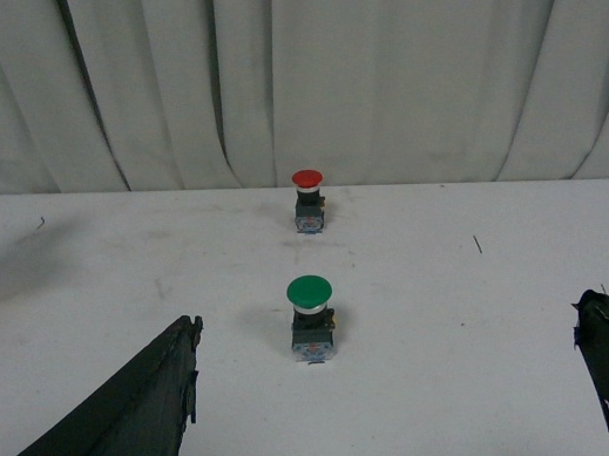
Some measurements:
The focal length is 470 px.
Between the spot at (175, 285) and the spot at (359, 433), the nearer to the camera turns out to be the spot at (359, 433).
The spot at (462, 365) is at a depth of 16 inches.
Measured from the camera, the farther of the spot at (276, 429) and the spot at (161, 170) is the spot at (161, 170).
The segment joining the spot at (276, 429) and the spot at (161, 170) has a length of 18 inches.
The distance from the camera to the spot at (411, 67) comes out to 23 inches.
